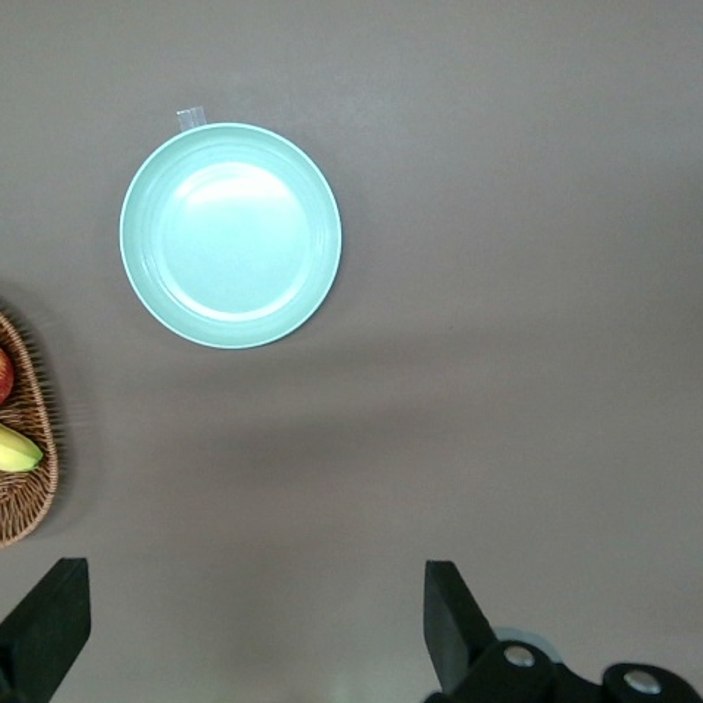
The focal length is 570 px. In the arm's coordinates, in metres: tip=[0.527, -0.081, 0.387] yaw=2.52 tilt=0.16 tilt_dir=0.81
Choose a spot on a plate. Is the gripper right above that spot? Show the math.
Plate: pixel (229, 213)
Where the gripper would land: (292, 326)
Offset right in the image ≈ -0.056 m
Offset up in the image ≈ 0.102 m
Image right, in the arm's axes = (cos(yaw), sin(yaw)) = (cos(2.52), sin(2.52)) = (-0.813, 0.582)
Image up, in the arm's axes = (-sin(yaw), cos(yaw)) = (-0.582, -0.813)
Move = offset right · image right + offset up · image up = -0.056 · (-0.813, 0.582) + 0.102 · (-0.582, -0.813) = (-0.014, -0.116) m
Target = tip + move = (0.527, -0.081) + (-0.014, -0.116) = (0.513, -0.197) m
Distance to move = √((-0.014)² + (-0.116)²) = 0.117 m
Lined up (within 0.02 m)? 0.117 ≥ 0.02, so no
